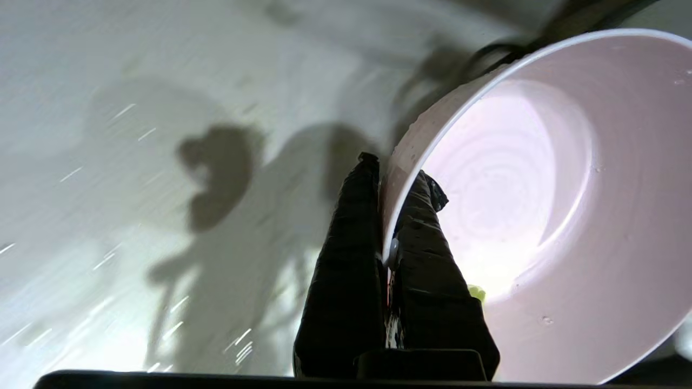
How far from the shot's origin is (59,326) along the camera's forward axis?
24.9 cm

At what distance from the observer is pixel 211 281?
29.8 centimetres

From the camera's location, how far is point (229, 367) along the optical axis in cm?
29.8

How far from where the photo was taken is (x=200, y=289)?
29.4cm

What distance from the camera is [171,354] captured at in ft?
0.92
